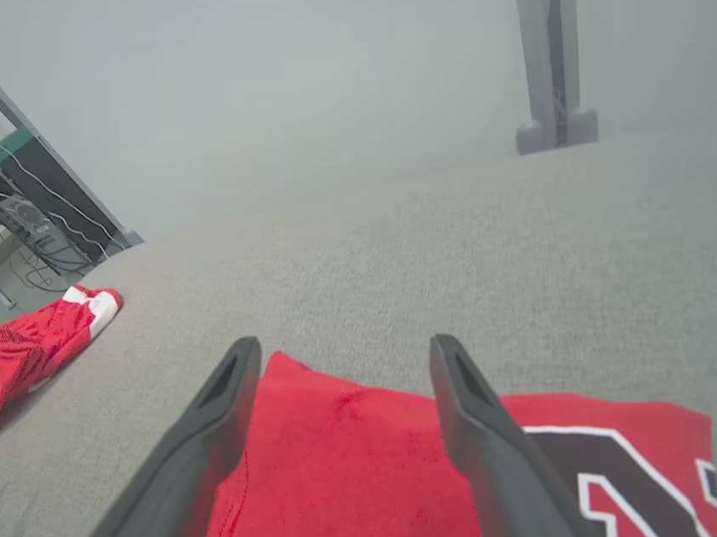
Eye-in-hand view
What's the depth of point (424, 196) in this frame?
about 393 millimetres

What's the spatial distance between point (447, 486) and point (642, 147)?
about 312 millimetres

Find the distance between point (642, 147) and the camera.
about 336 millimetres

